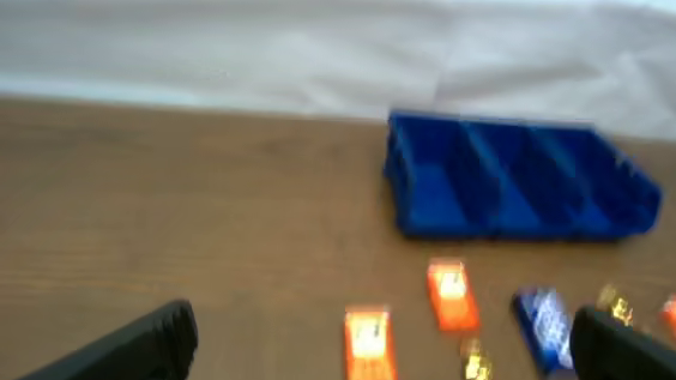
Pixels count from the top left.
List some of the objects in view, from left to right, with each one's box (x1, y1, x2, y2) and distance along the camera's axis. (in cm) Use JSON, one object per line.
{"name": "blue plastic tray", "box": [385, 111, 662, 239], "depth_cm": 52.2}
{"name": "blue snack packet", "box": [512, 288, 574, 380], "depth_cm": 34.1}
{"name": "gold wrapped candy", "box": [597, 285, 633, 326], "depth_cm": 39.8}

